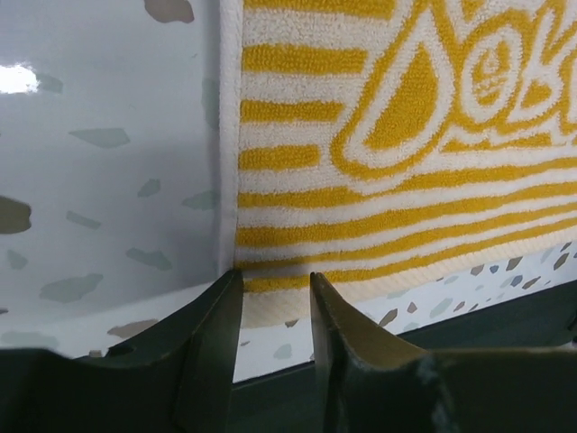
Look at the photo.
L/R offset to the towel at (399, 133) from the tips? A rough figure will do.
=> right by 2 inches
